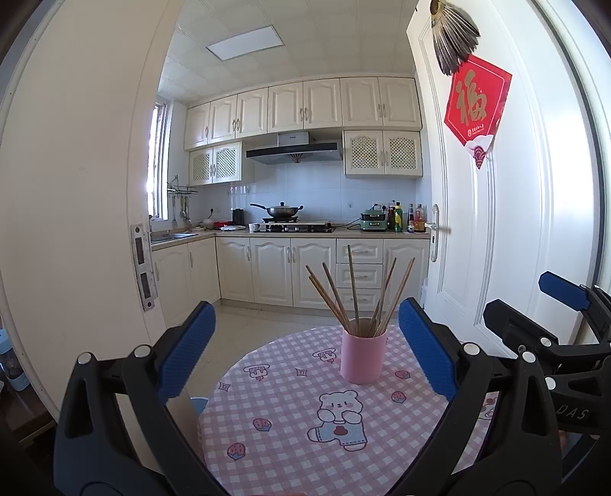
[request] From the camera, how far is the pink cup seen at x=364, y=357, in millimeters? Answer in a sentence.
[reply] The range from the camera to the pink cup seen at x=364, y=357 is 354 millimeters.
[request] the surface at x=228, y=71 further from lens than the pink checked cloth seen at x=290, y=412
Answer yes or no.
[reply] Yes.
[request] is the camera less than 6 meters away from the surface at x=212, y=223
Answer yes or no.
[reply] Yes.
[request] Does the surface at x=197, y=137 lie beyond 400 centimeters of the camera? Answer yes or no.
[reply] No.
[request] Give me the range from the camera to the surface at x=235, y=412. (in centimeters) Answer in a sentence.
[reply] The distance from the camera to the surface at x=235, y=412 is 28.6 centimeters.
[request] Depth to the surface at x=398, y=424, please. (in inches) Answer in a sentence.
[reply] The camera is separated from the surface at x=398, y=424 by 9.8 inches.
